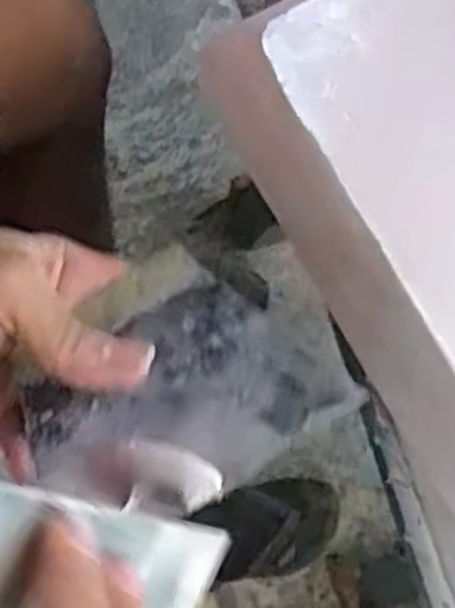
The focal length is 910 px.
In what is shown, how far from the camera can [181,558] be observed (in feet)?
0.921

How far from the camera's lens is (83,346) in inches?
13.12

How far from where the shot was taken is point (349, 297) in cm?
40.5

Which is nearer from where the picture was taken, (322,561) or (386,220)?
(386,220)

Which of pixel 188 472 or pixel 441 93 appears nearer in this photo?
pixel 188 472

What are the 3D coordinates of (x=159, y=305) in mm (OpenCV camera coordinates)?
(-26, 1, 353)

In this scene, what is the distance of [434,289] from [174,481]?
116 millimetres

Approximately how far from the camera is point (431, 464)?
1.481 ft

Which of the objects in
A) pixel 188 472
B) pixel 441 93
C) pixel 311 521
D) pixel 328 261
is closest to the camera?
pixel 188 472

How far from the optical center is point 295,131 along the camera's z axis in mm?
344

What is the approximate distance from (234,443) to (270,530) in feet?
2.859

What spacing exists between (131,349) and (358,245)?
0.095m

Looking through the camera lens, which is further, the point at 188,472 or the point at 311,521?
the point at 311,521

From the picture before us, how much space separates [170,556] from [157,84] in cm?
104.0

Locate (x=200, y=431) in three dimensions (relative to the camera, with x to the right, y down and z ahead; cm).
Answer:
(-1.0, 4.3, 31.9)

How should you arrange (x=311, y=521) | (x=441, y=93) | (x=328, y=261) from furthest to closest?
(x=311, y=521) → (x=328, y=261) → (x=441, y=93)

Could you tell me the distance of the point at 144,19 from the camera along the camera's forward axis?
1255 millimetres

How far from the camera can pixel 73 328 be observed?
333mm

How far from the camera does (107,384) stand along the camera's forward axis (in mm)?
331

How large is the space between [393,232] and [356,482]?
90.1 centimetres

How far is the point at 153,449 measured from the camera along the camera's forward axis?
1.023 feet

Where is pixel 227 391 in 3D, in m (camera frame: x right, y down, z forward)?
(0.000, 0.030, 0.328)

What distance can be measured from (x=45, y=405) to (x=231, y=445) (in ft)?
0.238
